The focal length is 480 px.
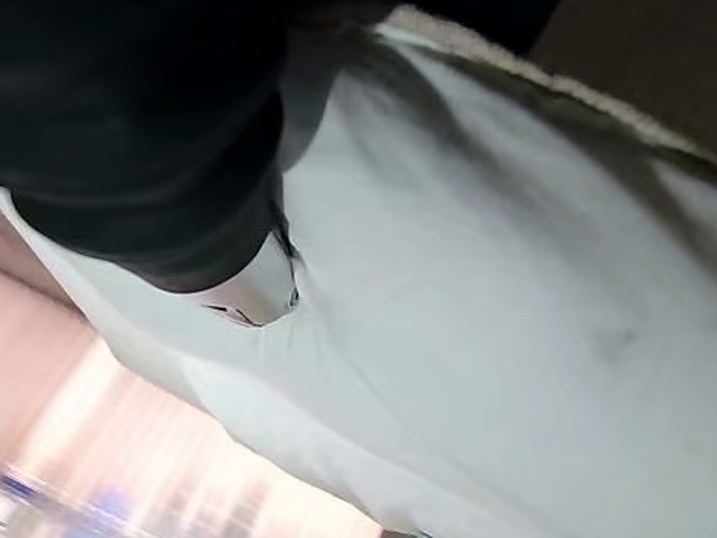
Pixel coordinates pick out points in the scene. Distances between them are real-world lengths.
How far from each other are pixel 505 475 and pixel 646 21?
0.356 feet

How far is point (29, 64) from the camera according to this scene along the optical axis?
0.059m

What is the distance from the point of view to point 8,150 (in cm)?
7.2

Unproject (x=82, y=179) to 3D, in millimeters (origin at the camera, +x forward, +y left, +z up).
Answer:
(75, 45, 15)

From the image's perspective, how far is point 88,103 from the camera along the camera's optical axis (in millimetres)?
65

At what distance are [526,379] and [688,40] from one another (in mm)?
73

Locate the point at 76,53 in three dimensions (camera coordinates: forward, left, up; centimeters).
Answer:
(5.9, 3.5, 2.7)

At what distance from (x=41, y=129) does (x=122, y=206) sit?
0.016 metres

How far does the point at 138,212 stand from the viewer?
0.264 feet

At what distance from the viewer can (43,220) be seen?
0.083m

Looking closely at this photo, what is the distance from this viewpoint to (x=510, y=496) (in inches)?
5.42

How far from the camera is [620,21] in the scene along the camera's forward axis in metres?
0.101

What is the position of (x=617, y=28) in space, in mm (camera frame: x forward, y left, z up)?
(101, -49, 46)

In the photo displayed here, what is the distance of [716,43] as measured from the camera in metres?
0.101

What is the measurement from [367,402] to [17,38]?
111 mm

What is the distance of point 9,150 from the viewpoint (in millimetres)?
72

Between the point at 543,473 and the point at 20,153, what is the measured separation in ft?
0.442

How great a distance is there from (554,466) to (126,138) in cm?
12.1
